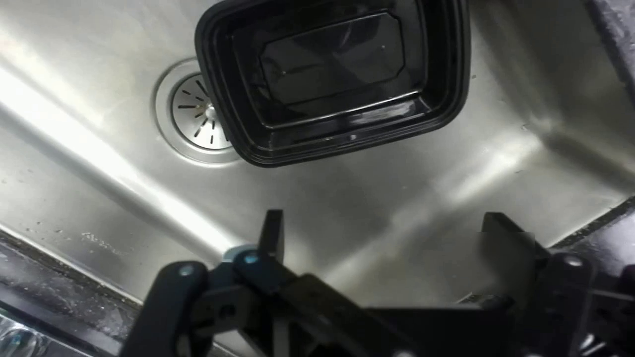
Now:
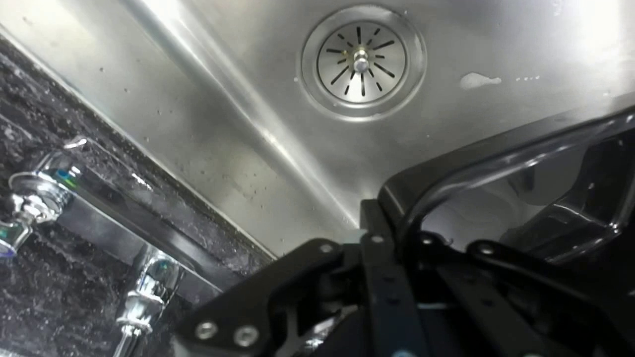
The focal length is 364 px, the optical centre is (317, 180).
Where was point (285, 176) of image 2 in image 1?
[181, 237]
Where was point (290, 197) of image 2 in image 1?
[190, 256]
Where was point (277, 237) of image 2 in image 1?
hidden
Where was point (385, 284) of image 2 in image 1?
on the gripper
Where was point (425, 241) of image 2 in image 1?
on the gripper
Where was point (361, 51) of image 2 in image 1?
[209, 101]
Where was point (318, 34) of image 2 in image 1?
[167, 95]
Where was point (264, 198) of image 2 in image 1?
[156, 259]
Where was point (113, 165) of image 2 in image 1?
out of view
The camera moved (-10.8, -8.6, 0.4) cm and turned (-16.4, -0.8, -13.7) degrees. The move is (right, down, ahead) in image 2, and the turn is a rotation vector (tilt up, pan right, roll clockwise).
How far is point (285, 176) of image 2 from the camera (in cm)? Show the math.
In image 1: (181, 237)
Lens distortion: small
Without the rotation = (181, 237) rotated by (16.4, 0.8, 13.7) degrees = (188, 100)
Disparity in x = 188 - 285 = -97 px
Pixels from centre = 188 - 317 = -129 px
Depth = (focal length * move right - pixels from centre * move ahead) / disparity = (364 * (-10.8) - (-129) * 0.4) / (-97) = (-3931.2 - (-51.6)) / (-97) = -3879.6 / (-97) = 40.0 cm
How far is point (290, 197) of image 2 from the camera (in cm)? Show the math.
In image 1: (190, 256)
Lens distortion: small
Without the rotation = (190, 256) rotated by (16.4, 0.8, 13.7) degrees = (195, 120)
Disparity in x = 195 - 290 = -95 px
Pixels from centre = 195 - 317 = -122 px
Depth = (focal length * move right - pixels from centre * move ahead) / disparity = (364 * (-10.8) - (-122) * 0.4) / (-95) = (-3931.2 - (-48.8)) / (-95) = -3882.4 / (-95) = 40.9 cm
